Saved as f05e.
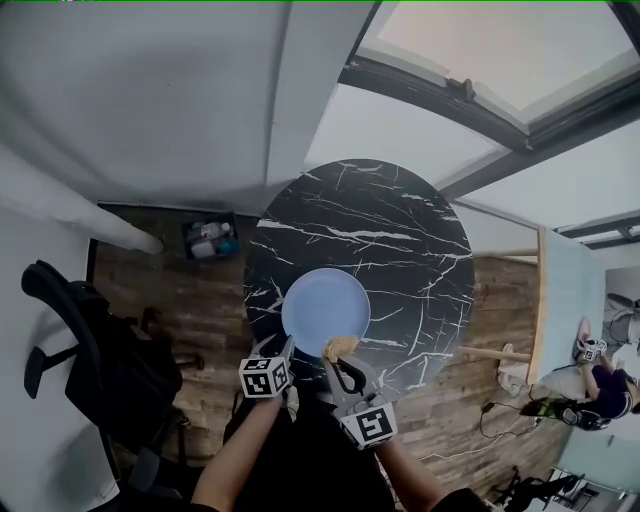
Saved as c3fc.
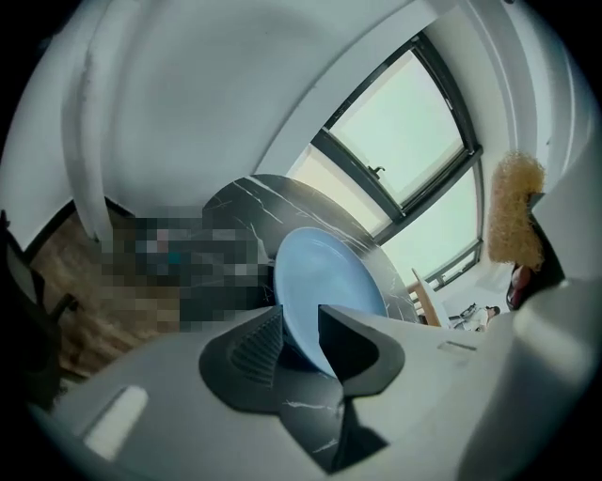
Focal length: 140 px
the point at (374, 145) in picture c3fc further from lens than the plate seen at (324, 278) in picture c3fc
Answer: Yes
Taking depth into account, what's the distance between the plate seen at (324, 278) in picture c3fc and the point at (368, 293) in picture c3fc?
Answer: Around 11 centimetres
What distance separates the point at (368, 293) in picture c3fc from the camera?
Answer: Around 26 centimetres
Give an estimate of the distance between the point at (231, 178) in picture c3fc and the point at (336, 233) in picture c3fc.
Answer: Around 41 centimetres
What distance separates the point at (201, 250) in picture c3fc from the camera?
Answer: Around 14 centimetres
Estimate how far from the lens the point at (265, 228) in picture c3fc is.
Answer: Around 23 centimetres
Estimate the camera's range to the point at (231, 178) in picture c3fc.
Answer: Around 47 centimetres
